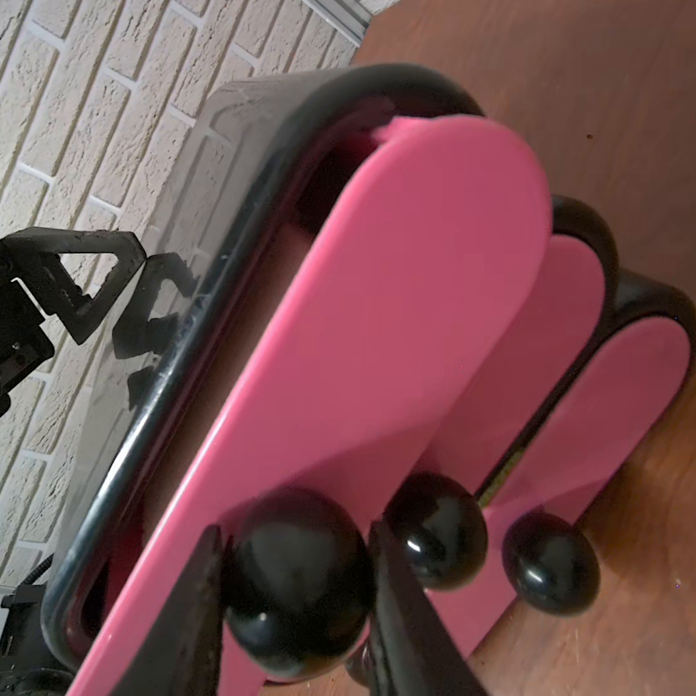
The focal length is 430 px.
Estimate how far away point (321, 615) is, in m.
0.075
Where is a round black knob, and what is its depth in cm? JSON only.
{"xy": [548, 553], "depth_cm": 14.7}
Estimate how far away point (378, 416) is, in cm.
9.5
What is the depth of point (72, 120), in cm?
56.3
